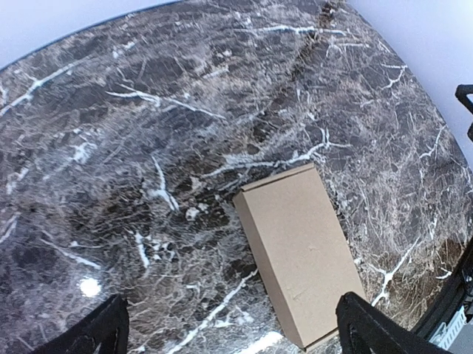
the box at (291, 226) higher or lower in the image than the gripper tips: Higher
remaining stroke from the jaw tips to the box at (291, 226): 5.5 inches
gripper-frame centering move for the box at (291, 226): Right 2.2 inches, down 2.2 inches
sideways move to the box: Right 2.2 inches
